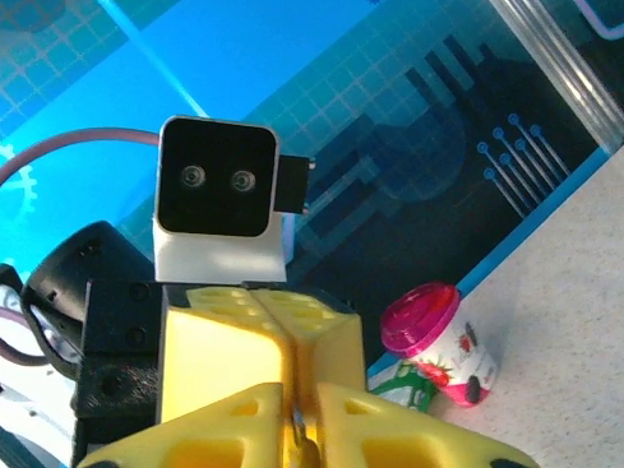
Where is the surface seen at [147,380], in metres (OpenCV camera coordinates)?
(-0.055, 0.049, 0.164)

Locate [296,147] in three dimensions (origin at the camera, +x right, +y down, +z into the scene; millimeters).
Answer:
(-24, -132, 754)

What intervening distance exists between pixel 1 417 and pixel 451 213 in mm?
651

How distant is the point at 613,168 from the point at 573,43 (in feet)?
0.713

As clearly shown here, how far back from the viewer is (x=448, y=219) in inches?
31.68

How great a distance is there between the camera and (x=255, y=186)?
0.611 ft

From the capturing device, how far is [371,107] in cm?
77.4

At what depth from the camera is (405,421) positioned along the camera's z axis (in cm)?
7.5

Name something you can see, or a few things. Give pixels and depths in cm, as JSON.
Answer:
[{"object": "pink-lidded cup", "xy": [438, 343], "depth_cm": 49.3}]

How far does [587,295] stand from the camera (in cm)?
53.9

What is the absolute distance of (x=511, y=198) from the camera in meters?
0.826

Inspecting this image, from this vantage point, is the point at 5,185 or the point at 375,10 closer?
the point at 5,185

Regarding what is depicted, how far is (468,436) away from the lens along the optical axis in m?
0.071

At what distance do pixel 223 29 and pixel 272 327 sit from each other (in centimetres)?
71.3

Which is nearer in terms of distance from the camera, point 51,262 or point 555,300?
point 51,262

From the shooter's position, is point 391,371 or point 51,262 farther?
point 391,371

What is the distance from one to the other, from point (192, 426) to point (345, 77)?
746mm

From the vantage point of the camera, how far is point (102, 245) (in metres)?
0.242
